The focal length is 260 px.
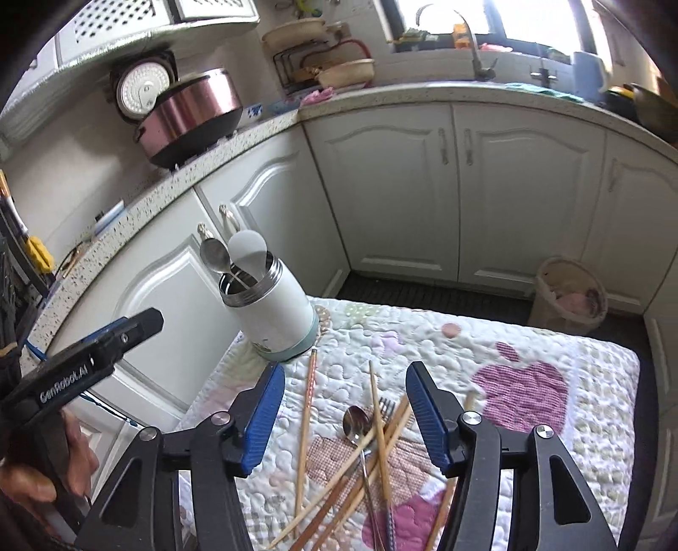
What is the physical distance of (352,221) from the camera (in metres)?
0.938

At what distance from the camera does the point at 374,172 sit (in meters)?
0.743

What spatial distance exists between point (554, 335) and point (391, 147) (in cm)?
64.5

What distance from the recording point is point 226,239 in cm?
54.8

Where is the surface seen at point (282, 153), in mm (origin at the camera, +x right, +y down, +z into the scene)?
(-167, -419, 649)

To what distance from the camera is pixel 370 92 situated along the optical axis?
20.69 inches

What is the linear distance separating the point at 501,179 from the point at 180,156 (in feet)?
2.858

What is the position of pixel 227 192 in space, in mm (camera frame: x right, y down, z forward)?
(-260, -248, 523)

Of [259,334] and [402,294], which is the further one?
[402,294]

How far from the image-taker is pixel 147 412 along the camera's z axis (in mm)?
397

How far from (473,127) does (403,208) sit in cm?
36.5

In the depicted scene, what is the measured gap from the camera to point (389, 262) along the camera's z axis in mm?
1020

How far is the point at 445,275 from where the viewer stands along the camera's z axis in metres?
0.947

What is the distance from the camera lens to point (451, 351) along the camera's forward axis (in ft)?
0.952

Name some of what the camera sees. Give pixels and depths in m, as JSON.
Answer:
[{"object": "white holder", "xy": [271, 312], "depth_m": 0.298}, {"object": "quilted worktop", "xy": [530, 339], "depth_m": 0.261}]

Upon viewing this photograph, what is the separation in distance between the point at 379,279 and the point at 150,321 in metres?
1.031

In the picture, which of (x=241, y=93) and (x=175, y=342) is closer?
(x=175, y=342)

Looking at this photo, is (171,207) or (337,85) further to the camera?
(337,85)
